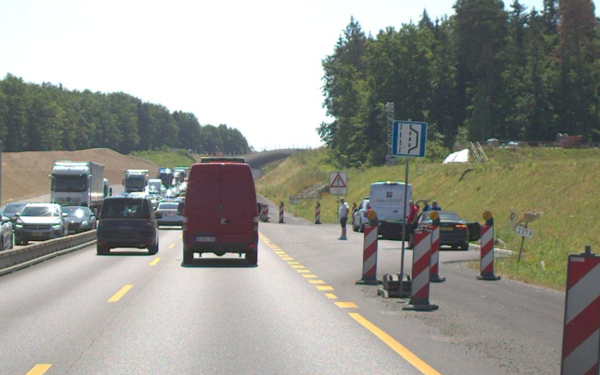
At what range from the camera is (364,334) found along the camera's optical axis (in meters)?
22.3

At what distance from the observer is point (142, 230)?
181 feet

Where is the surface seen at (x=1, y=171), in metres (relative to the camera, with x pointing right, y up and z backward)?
(-11.18, 0.62, -68.73)

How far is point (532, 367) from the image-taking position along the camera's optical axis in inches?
711

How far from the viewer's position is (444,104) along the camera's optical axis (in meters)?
31.5

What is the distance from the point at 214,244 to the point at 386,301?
16641 mm

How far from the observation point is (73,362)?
59.7 ft

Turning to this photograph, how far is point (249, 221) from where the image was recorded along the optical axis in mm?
46499

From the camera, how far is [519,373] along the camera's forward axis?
57.4 ft

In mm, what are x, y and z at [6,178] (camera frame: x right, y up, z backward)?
(-11241, 350, -70177)

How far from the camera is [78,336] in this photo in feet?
70.7

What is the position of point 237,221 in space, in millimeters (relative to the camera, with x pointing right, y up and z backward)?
(-1569, -855, -46423)

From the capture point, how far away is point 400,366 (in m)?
18.1
